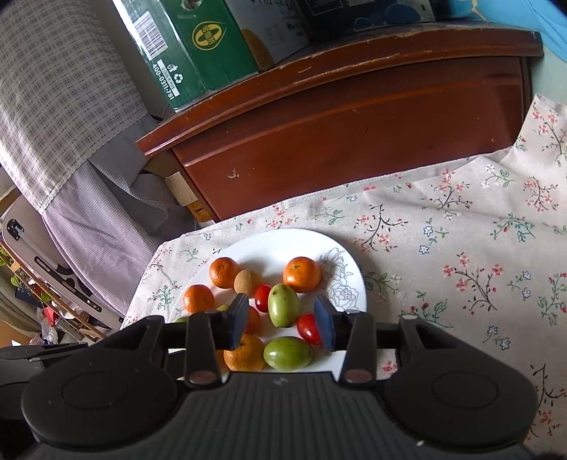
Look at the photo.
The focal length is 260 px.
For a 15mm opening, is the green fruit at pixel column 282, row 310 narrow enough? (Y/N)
N
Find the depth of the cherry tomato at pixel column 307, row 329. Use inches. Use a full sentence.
The z-distance from the camera to the cherry tomato at pixel column 307, row 329 is 7.4in.
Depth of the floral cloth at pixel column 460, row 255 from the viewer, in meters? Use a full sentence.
The floral cloth at pixel column 460, row 255 is at a depth of 0.191m.
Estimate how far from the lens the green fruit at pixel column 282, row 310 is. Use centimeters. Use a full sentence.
Seen from the camera, the green fruit at pixel column 282, row 310 lies at a depth of 20.9cm.
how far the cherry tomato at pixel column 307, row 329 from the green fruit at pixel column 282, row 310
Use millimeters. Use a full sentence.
From the cherry tomato at pixel column 307, row 329 to the green fruit at pixel column 282, row 310 it is 30mm.
